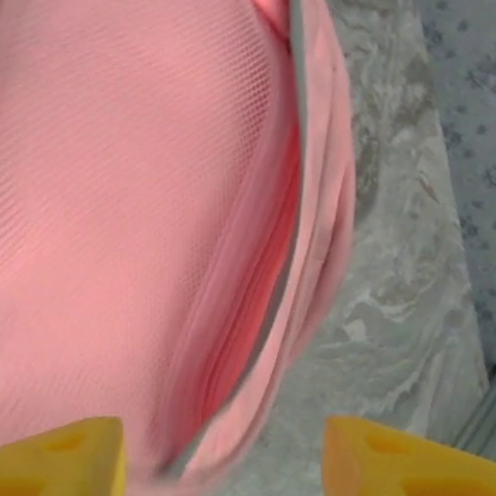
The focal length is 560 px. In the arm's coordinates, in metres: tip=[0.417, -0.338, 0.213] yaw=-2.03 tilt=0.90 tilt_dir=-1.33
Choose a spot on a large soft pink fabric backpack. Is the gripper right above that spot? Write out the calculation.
Large soft pink fabric backpack: pixel (53, 206)
Where the gripper would land: (13, 382)
Gap right in the image ≈ 0.010 m
Gap up in the image ≈ 0.050 m
Image right, in the arm's axes = (cos(yaw), sin(yaw)) = (cos(-2.03), sin(-2.03)) = (-0.443, -0.896)
Image up, in the arm's axes = (-sin(yaw), cos(yaw)) = (0.896, -0.443)
Move = gap right × image right + gap up × image up = 0.010 × (-0.443, -0.896) + 0.050 × (0.896, -0.443) = (0.040, -0.031) m
New position = tip + move = (0.417, -0.338) + (0.040, -0.031) = (0.457, -0.369) m
Distance to move = √(0.040² + (-0.031)²) = 0.051 m
Lined up (within 0.02 m)? 0.051 ≥ 0.02, so no
